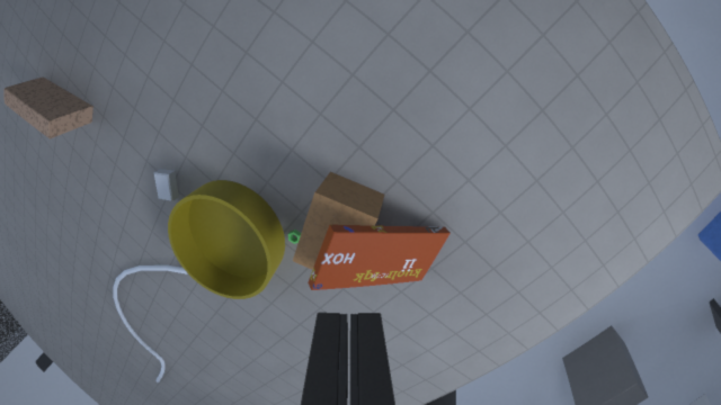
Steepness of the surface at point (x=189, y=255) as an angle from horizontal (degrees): 89
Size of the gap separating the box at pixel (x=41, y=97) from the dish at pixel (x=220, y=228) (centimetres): 14.2
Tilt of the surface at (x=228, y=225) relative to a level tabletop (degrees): 0
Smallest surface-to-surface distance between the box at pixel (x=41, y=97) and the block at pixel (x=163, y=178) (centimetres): 10.3
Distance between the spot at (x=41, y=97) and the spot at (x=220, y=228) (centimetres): 24.0
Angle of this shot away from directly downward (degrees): 27
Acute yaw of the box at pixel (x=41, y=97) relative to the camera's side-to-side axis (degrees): 24
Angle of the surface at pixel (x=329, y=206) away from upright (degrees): 89
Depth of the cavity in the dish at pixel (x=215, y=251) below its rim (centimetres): 2.7
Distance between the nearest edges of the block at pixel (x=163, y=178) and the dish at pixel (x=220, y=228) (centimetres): 1.2
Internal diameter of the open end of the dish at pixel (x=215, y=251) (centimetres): 9.3
